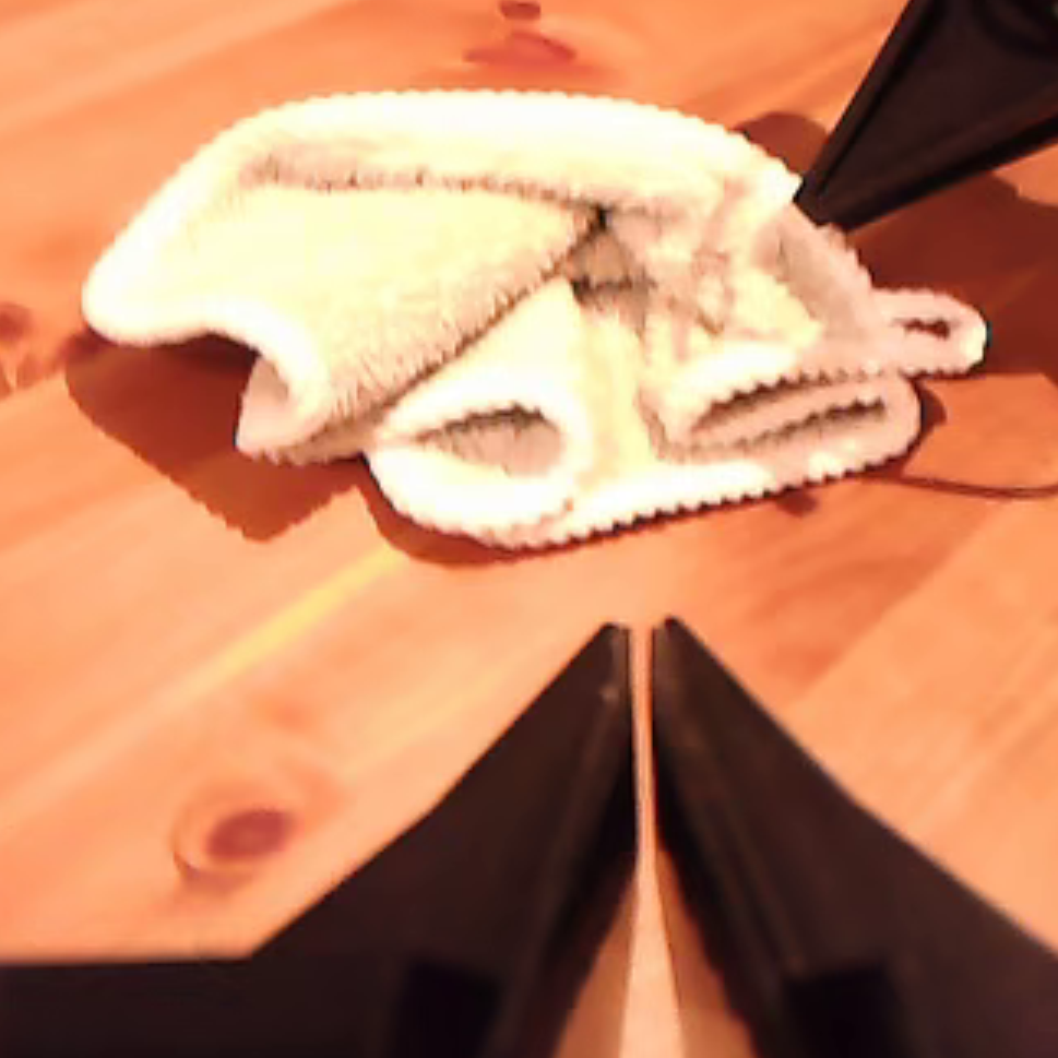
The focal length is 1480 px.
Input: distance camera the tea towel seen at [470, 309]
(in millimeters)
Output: 371 mm from the camera.
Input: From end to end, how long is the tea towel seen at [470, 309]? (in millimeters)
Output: It measures roughly 233 mm.
